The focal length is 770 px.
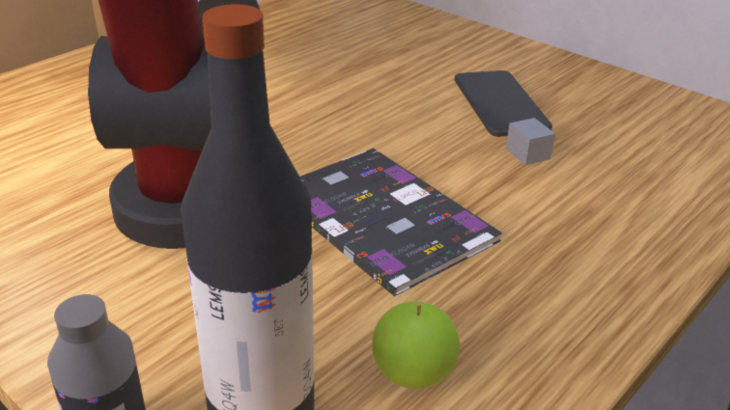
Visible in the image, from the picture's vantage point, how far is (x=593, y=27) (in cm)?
106.3

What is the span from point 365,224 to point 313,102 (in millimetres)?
275

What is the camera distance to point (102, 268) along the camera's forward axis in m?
0.680

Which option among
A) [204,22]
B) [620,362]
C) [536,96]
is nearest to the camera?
[204,22]

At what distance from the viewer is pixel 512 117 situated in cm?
91.8

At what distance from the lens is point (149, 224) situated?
0.687 meters

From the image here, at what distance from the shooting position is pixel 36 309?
0.635m

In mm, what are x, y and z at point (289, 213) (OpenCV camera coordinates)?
(-42, 5, 424)

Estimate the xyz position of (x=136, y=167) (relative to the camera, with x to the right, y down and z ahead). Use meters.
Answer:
(-0.212, -0.035, 0.704)

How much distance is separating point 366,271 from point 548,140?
0.928 ft

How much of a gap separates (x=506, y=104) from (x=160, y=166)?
45.1 cm

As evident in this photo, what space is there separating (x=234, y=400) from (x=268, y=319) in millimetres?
75

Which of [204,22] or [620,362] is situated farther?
[620,362]

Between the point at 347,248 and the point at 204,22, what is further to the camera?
the point at 347,248

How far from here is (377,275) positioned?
2.206 ft

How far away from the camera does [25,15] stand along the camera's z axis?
0.992 m

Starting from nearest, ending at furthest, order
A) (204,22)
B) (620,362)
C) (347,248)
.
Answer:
(204,22) < (620,362) < (347,248)

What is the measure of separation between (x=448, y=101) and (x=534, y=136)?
0.539 feet

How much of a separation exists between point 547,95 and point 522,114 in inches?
3.28

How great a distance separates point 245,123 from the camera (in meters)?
0.399

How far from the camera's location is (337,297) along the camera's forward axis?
658 millimetres

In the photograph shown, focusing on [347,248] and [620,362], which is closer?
[620,362]

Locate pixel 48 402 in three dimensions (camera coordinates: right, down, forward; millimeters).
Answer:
(-231, 145, 555)
